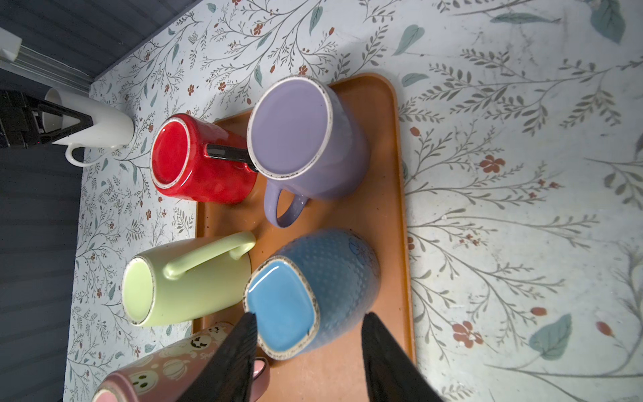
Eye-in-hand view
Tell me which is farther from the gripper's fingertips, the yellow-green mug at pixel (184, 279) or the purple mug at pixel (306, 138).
The yellow-green mug.

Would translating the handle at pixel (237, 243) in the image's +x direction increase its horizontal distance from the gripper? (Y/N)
N.

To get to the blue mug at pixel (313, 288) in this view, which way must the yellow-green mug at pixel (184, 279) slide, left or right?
Right.

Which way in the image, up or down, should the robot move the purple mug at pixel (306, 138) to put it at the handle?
Down.

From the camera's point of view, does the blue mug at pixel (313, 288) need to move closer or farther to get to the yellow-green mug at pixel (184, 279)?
Farther.

